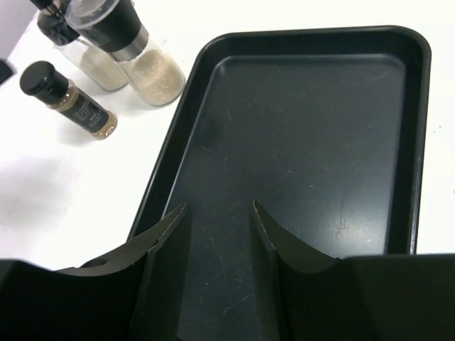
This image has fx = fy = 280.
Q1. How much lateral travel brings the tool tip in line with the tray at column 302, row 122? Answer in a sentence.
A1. Centering the tool tip on the tray calls for a sideways translation of 8.1 centimeters to the right.

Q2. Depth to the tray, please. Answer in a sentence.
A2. The distance between the camera and the tray comes out to 28.6 centimeters.

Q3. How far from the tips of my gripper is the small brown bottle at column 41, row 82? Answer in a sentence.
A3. The gap between the jaw tips and the small brown bottle is about 25.4 centimeters.

